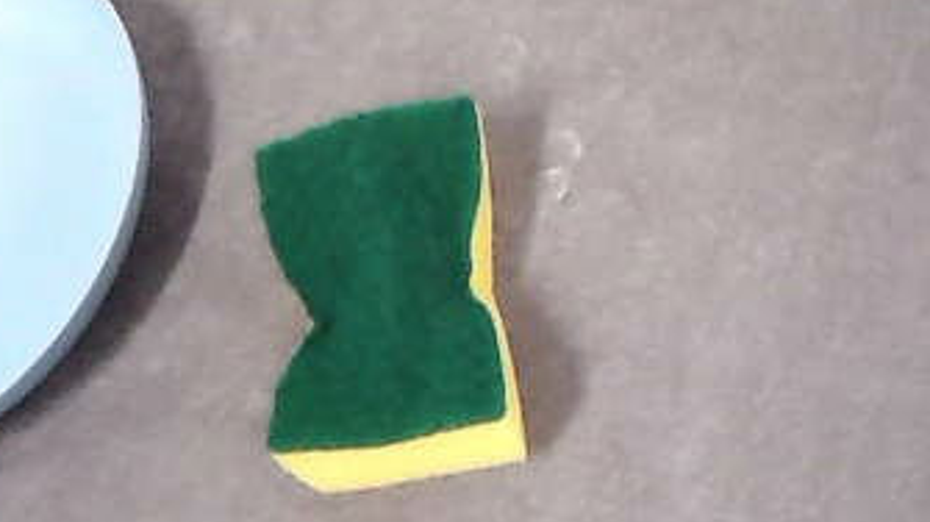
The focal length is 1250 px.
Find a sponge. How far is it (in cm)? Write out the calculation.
Location: (398, 390)
Endpoints: (353, 117), (402, 480)
Apparent size = sqrt((402 - 353)^2 + (480 - 117)^2) = 366 px
True size: about 10.4 cm
Distance = focal length * true size / apparent size = 1250 * 10.4 / 366 = 35.5 cm
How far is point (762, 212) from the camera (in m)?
0.340
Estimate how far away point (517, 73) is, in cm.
38.2
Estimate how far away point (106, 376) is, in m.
0.402
